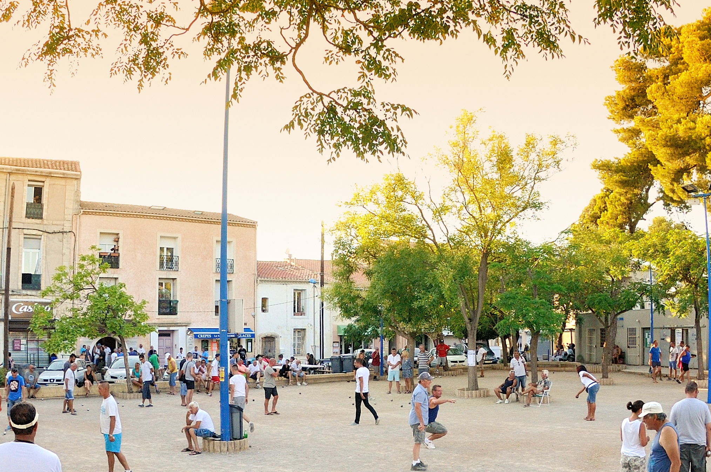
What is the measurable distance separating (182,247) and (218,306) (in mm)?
3864

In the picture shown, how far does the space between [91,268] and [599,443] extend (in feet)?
101

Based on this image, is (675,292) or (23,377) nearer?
(23,377)

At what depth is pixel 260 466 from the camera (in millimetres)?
14089

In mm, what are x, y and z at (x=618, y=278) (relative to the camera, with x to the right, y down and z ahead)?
(11001, 1832, 37083)

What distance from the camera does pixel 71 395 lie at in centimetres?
2344

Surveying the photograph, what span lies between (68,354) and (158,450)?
62.8 feet

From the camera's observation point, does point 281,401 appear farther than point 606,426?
Yes

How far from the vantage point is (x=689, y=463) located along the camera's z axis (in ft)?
32.4

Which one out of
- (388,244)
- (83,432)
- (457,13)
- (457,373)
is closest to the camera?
(457,13)

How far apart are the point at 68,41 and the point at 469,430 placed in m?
13.7

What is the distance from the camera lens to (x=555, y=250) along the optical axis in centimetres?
3504

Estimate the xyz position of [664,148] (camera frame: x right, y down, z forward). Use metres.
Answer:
(12.92, -3.61, 37.54)

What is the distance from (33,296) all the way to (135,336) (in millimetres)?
12724

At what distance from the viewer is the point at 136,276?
46921mm

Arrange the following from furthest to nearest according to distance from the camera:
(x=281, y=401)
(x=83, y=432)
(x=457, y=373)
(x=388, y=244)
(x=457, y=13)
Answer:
(x=457, y=373) > (x=388, y=244) > (x=281, y=401) > (x=83, y=432) > (x=457, y=13)

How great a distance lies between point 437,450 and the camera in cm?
1560

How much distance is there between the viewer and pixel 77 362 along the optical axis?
29.7m

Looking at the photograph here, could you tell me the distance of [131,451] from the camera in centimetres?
1578

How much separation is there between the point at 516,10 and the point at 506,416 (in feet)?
54.2

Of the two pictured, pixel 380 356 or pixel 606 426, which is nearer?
pixel 606 426

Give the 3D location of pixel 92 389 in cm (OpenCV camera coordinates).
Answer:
(-895, 525, 2950)

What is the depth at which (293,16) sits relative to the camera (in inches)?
283
